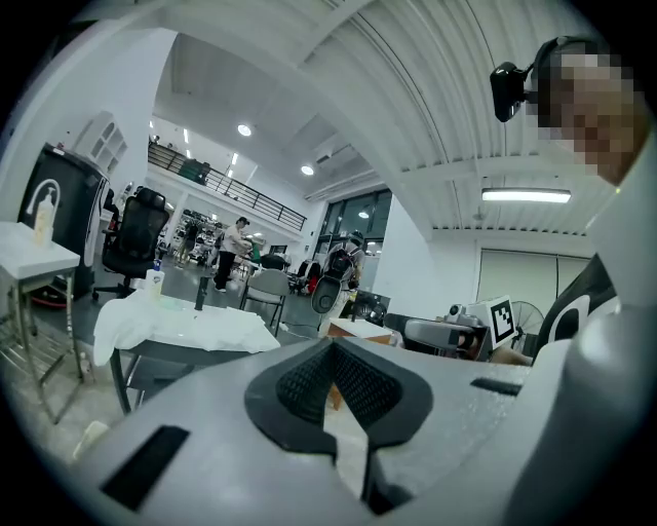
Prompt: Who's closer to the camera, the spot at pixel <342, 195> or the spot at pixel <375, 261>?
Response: The spot at pixel <375, 261> is closer to the camera.

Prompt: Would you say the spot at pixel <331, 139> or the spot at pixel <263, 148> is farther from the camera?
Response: The spot at pixel <263, 148>, by depth.

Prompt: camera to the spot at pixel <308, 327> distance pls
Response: Around 9 ft.

